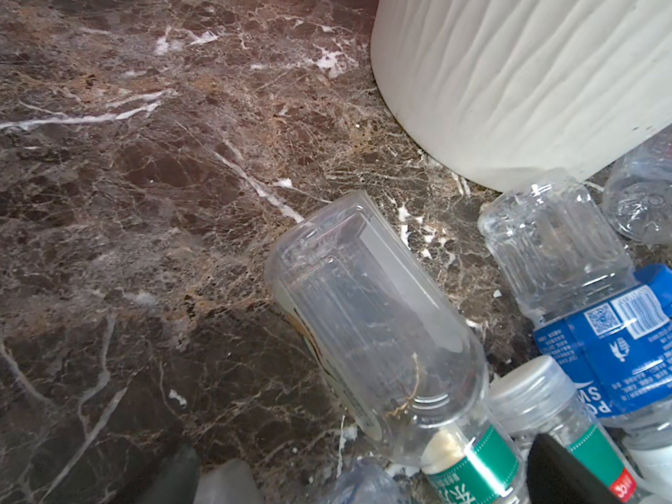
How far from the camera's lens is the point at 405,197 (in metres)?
0.255

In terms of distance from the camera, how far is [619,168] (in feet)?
0.878

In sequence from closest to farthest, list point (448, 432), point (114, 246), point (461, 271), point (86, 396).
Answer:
point (448, 432)
point (86, 396)
point (114, 246)
point (461, 271)

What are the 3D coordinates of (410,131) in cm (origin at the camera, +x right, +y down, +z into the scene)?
(5.5, -8.3, 27.0)

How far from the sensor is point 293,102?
26.7 cm

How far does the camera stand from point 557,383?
0.568 feet

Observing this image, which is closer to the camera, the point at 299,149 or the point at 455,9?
the point at 455,9

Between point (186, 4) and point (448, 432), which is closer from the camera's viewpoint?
point (448, 432)

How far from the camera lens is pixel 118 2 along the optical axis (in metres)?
0.270

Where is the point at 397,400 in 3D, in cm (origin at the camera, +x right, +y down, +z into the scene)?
(2.5, 5.6, 15.3)

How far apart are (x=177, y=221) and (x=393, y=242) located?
0.124 meters

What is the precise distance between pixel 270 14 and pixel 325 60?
5.8cm

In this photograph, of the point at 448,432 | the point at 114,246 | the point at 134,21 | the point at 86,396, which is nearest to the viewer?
the point at 448,432

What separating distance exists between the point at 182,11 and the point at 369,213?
0.729ft

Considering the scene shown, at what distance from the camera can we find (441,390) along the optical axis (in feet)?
0.505

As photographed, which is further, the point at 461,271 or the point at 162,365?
the point at 461,271

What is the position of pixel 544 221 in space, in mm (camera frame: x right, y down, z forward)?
(111, -15, 193)

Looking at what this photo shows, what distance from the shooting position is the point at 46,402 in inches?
6.88

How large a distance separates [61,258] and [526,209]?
0.241 metres

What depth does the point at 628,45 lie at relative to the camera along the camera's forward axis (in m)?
0.158

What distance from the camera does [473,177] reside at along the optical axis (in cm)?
26.5

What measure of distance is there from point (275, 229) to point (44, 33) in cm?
19.2

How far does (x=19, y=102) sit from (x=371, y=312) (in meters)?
0.233
